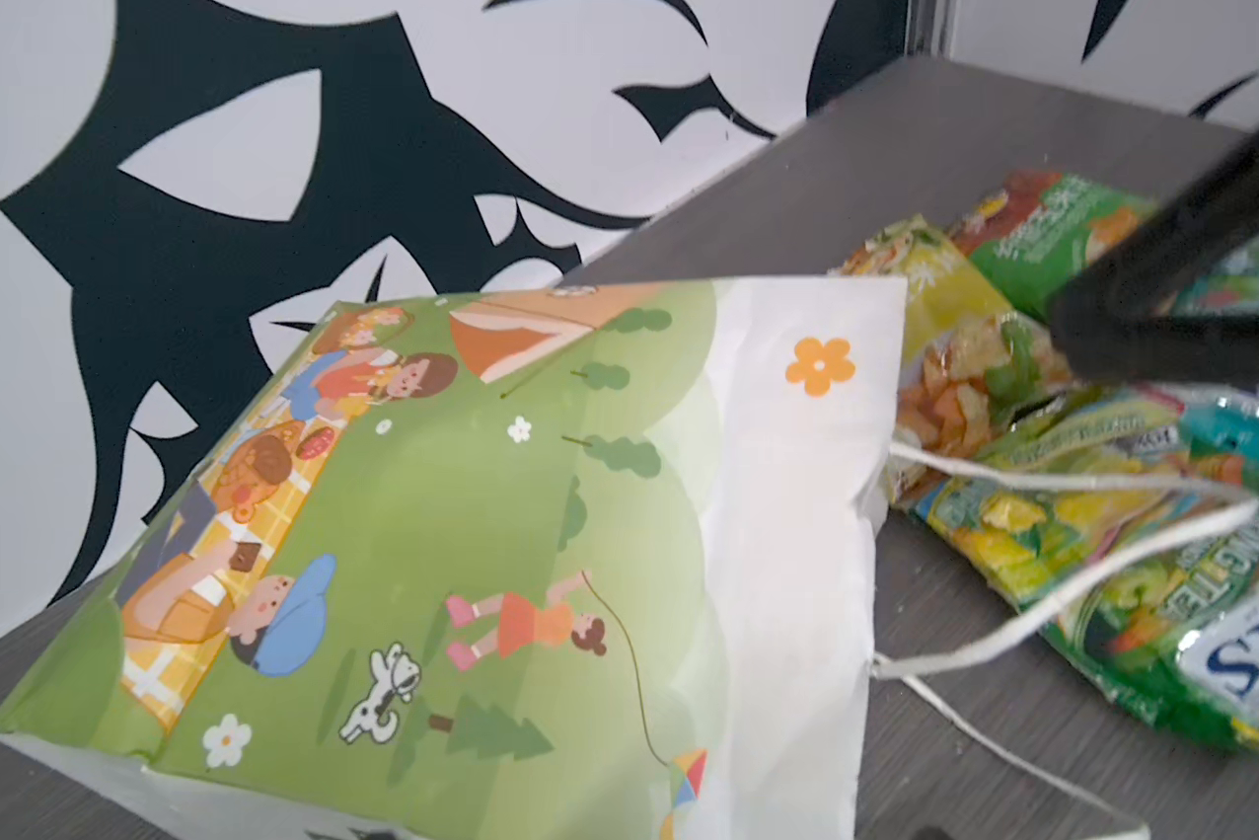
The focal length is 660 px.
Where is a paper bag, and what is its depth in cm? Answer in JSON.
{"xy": [477, 563], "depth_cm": 21.4}
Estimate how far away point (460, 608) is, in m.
0.208
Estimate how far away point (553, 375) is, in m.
0.248
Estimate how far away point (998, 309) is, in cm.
33.1
